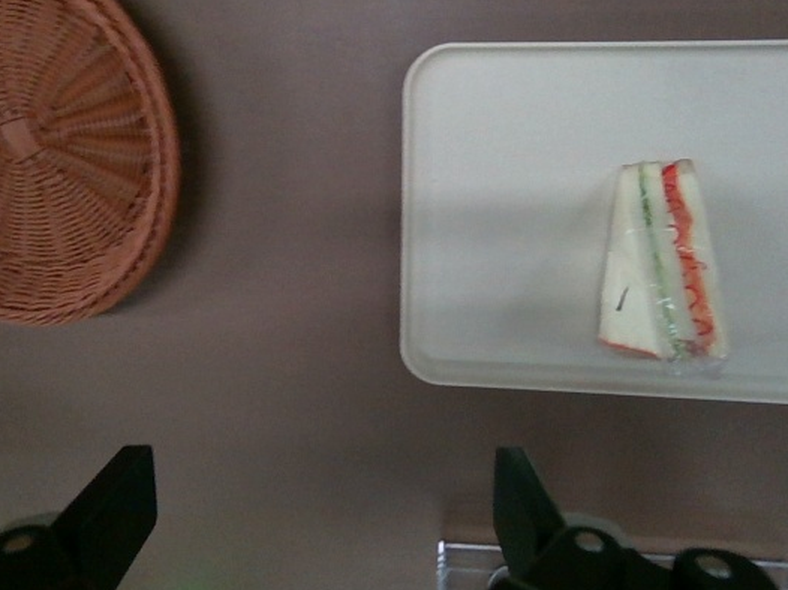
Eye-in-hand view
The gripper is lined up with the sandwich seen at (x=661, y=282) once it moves 8.2 inches to the right and 0.2 inches up.
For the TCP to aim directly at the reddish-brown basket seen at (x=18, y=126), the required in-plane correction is 10.5 inches to the left and 4.5 inches up.
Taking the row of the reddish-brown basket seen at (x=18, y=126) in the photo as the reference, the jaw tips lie below it.
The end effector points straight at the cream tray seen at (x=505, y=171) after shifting 4.4 inches to the right and 3.1 inches up.
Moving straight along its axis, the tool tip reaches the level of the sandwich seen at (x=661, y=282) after 9.0 inches.
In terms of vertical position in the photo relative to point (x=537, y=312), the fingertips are further down.
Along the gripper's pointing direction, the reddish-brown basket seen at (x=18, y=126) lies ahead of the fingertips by 12.5 inches.
